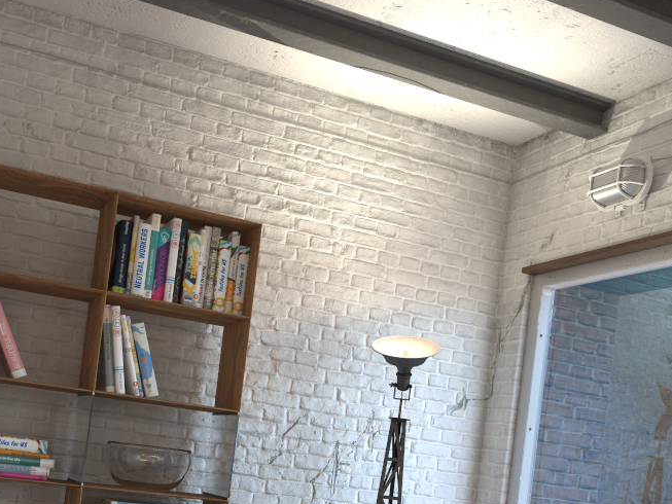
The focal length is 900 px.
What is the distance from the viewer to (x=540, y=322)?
15.9 ft

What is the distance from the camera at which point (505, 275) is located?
5.14 meters

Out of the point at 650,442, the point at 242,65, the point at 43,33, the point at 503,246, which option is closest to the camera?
the point at 650,442

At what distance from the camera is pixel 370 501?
4.61m

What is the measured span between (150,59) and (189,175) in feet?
1.83

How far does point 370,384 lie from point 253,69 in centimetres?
168

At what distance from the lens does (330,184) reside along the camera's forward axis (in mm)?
4800

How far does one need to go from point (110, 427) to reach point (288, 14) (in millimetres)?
1961

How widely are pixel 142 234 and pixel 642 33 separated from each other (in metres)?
2.12

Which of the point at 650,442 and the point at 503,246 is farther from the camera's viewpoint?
the point at 503,246

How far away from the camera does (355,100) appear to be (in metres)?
4.94

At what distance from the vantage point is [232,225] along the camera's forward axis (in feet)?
13.7

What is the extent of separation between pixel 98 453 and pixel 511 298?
2.38 metres

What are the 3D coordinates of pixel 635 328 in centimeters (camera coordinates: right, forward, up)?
(138, 429, -36)

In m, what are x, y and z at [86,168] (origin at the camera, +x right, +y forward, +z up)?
(-1.15, 4.25, 0.38)

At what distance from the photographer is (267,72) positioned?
4.74 metres

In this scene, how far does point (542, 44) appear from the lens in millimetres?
4216

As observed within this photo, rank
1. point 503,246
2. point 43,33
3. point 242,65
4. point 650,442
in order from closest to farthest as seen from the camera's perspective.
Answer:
point 650,442, point 43,33, point 242,65, point 503,246

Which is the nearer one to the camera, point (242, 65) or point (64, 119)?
point (64, 119)

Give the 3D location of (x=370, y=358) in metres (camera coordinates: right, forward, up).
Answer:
(0.19, 4.74, -0.55)

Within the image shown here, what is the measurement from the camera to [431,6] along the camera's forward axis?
4.00m

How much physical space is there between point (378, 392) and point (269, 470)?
0.74m

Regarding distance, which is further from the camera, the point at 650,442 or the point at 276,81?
the point at 276,81
